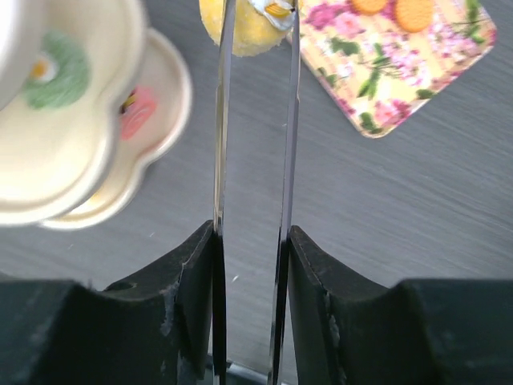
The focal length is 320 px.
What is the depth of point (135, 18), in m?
0.219
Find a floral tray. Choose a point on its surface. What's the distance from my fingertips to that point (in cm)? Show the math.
Where the fingertips would meet: pixel (251, 230), depth ≈ 14.9 cm
Floral tray: pixel (380, 71), depth ≈ 37.9 cm
Forward = object depth - fingertip depth = 37.9 - 14.9 = 23.0 cm
Right of the fingertips ≈ 15.2 cm
Down from the fingertips ≈ -16.4 cm
Distance = √(forward² + right² + down²) = √(23.0² + 15.2² + (-16.4)²) = 32.1 cm
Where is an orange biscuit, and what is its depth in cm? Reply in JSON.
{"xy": [414, 14], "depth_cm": 36.9}
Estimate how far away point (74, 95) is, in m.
0.226
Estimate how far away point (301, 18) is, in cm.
36.9
